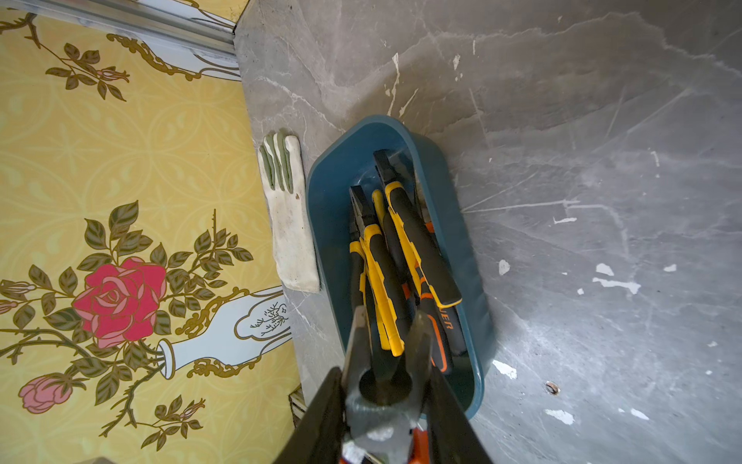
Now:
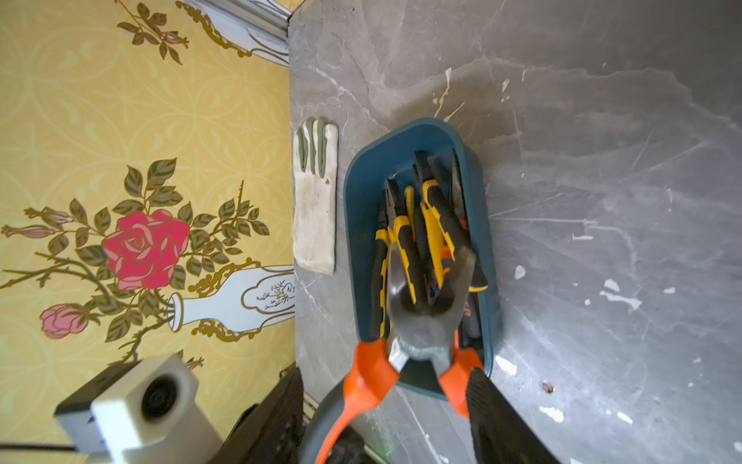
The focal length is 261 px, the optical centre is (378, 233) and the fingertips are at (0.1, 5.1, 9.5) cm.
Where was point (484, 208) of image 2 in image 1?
[454, 204]
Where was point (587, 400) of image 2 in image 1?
[596, 399]
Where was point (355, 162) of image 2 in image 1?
[313, 174]
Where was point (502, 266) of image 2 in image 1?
[485, 263]
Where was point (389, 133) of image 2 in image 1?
[339, 139]
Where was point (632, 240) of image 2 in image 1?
[620, 216]
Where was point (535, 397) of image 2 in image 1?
[540, 400]
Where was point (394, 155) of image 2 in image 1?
[355, 158]
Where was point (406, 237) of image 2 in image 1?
[378, 247]
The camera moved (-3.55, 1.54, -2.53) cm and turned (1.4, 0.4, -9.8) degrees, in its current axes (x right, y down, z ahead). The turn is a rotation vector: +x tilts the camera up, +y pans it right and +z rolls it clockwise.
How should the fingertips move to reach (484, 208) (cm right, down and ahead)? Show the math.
In image 1: (454, 204)
Lens distortion: small
With the camera's turn undone = (454, 204) rotated by (-1.4, -0.4, 9.8) degrees = (455, 224)
Shift in x = 455 − 484 = -29 px
Pixels from centre = 455 − 378 = 77 px
Depth = (focal length × move right − pixels from centre × move ahead) / shift = (261 × (-3.55) − 77 × (-2.53)) / (-29) = (-926.55 − (-194.81)) / (-29) = -731.74 / (-29) = 25.2 cm
Right of the camera = (x − centre x) × depth / focal length = (484 − 378) × 25.2 / 261 = 10.2 cm
Down from the camera = (y − centre y) × depth / focal length = (208 − 233) × 25.2 / 261 = -2.4 cm
From the fingertips = (right, down, depth) − fingertips = (10.2, -2.4, 25.2) − (0.1, 5.1, 9.5) = (10.1, -7.5, 15.7) cm
Would closing now pinch that exact spot? no
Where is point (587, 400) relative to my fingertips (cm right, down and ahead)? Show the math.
In image 1: (596, 399)
Lens distortion: small
With the camera's turn undone = (596, 399) rotated by (-1.4, -0.4, 9.8) degrees = (564, 442)
Shift in y = 442 − 400 = 42 px
Pixels from centre = 442 − 233 = 209 px
Depth = (focal length × move down − pixels from centre × move ahead) / shift = (261 × 1.54 − 209 × (-2.53)) / 42 = (401.94 − (-528.77)) / 42 = 930.71 / 42 = 22.2 cm
Right of the camera ≈ 17.8 cm
Down from the camera ≈ 13.3 cm
From the fingertips = (right, down, depth) − fingertips = (17.8, 13.3, 22.2) − (0.1, 5.1, 9.5) = (17.7, 8.2, 12.7) cm
Would closing now pinch that exact spot? no
